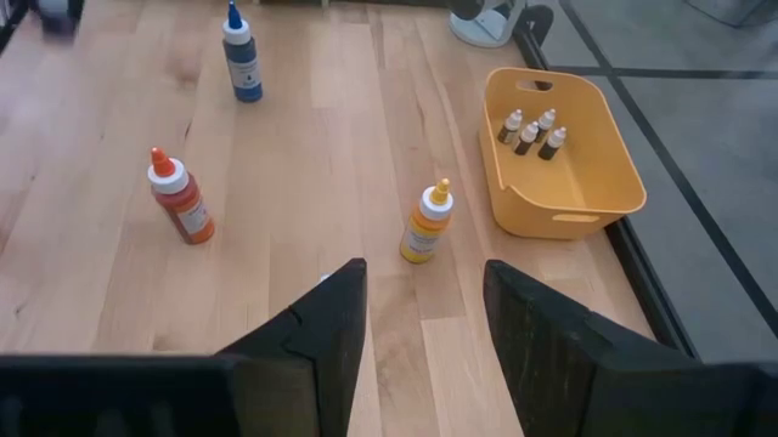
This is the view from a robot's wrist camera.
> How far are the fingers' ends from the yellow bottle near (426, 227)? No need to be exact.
Approximately 10 inches.
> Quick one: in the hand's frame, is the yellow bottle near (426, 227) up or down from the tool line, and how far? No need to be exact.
Down 3 inches.
